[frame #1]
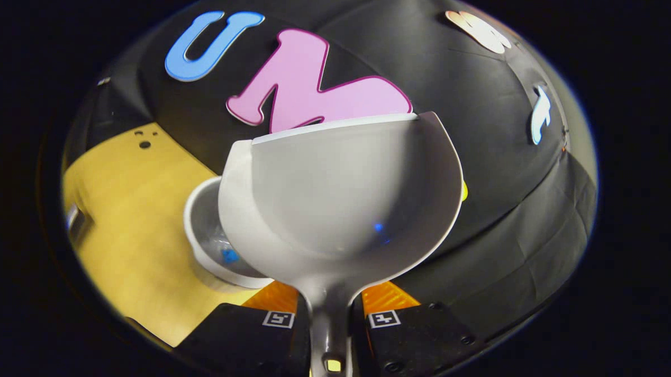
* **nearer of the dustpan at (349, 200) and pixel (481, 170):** The dustpan at (349, 200)
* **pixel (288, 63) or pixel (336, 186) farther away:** Pixel (288, 63)
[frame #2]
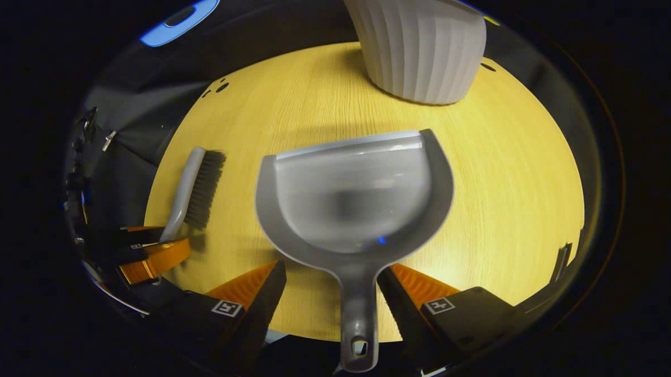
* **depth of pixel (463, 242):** 6.5 in
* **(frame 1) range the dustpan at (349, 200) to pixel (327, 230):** 1.3 in
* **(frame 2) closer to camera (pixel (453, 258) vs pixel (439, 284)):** Pixel (439, 284)
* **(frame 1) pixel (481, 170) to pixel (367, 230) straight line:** 19.2 in
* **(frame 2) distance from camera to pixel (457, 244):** 6.5 in
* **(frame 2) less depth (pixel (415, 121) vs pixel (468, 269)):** Pixel (468, 269)
